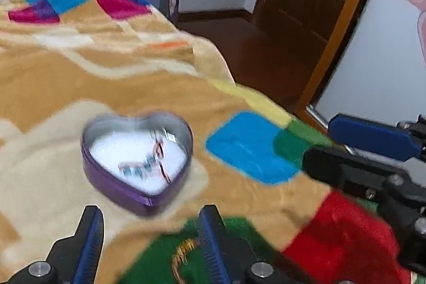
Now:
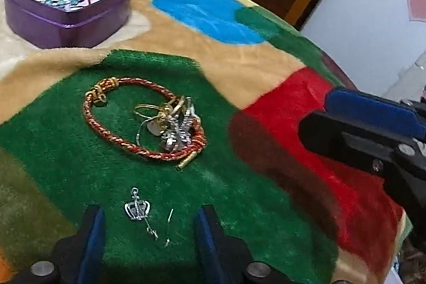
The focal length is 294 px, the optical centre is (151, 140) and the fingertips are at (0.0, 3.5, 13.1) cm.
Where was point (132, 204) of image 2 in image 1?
out of view
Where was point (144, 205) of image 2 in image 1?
out of view
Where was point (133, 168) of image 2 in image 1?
out of view
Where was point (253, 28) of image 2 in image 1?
[289, 158]
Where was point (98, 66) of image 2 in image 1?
[178, 234]
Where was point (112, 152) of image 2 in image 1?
out of view
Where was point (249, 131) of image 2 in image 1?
[287, 268]
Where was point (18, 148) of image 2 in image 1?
out of view
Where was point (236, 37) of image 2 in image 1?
[276, 174]
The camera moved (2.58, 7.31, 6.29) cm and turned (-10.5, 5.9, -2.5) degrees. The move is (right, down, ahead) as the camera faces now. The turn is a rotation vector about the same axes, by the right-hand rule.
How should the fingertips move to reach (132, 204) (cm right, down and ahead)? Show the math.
Match in image 1: out of view, so can't triangulate
Depth: about 12.4 cm
Right of the camera = (x - centre x) * depth / focal length = (132 - 151) * 12.4 / 294 = -0.8 cm
Down from the camera = (y - centre y) * depth / focal length = (204 - 140) * 12.4 / 294 = 2.7 cm
From the fingertips = (right, down, depth) - fingertips = (-0.8, 2.7, 12.4) - (0.0, 3.5, 13.1) = (-0.8, -0.8, -0.7) cm
Is that point where the fingertips would close? yes
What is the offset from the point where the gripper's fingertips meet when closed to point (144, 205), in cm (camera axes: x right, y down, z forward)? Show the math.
Match in image 1: out of view, so can't triangulate
Depth: about 12.5 cm
Right of the camera = (x - centre x) * depth / focal length = (144 - 151) * 12.5 / 294 = -0.3 cm
Down from the camera = (y - centre y) * depth / focal length = (205 - 140) * 12.5 / 294 = 2.8 cm
From the fingertips = (right, down, depth) - fingertips = (-0.3, 2.8, 12.5) - (0.0, 3.5, 13.1) = (-0.3, -0.7, -0.6) cm
Is that point where the fingertips would close? yes
